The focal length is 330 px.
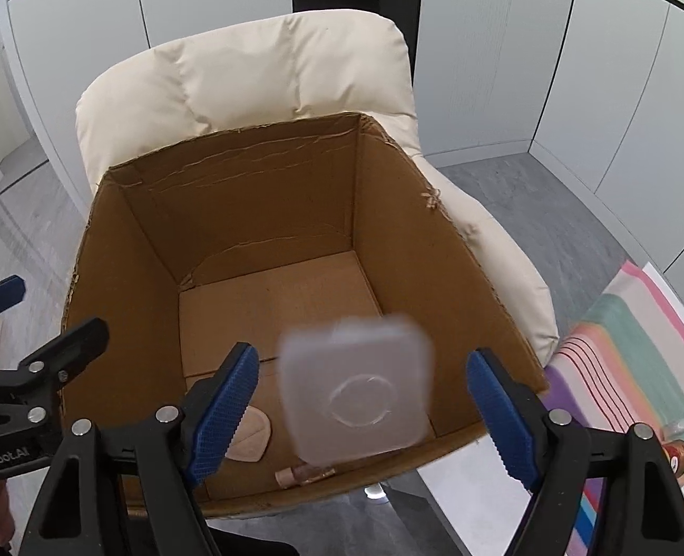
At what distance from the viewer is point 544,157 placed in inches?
49.71

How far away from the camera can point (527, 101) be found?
1.090 m

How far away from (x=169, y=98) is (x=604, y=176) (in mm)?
1476

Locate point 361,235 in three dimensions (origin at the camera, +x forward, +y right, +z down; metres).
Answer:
(0.409, 0.024, -0.053)

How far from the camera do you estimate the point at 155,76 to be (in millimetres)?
329

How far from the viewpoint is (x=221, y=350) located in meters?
0.373

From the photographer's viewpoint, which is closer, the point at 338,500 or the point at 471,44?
the point at 338,500

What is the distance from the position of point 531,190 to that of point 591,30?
2.582 ft

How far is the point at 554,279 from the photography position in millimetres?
922

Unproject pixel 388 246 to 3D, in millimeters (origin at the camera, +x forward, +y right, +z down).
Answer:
(330, 47, -32)

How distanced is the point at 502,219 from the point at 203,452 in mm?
1217

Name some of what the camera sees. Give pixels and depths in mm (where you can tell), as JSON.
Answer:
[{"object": "striped cloth", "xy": [632, 352]}, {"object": "translucent white square container", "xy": [355, 387]}, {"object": "open cardboard box", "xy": [132, 257], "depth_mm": 284}, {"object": "small orange-lidded jar", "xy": [677, 452]}]

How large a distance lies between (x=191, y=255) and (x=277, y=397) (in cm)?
20.7

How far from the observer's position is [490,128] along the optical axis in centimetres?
115.9

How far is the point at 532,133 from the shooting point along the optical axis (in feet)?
4.121

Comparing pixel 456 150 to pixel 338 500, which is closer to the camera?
pixel 338 500

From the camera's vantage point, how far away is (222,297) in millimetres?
418

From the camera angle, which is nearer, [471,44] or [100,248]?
[100,248]
